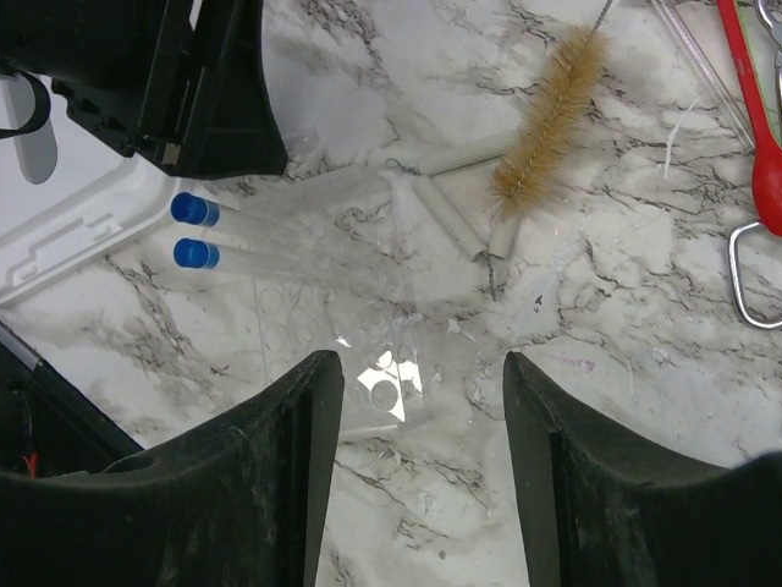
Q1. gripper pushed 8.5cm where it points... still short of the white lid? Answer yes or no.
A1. Yes.

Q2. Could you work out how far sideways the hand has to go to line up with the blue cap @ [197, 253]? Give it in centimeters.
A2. Left 9.9cm.

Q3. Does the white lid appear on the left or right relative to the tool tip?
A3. Left.

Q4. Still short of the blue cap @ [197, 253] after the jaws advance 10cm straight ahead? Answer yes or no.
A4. No.

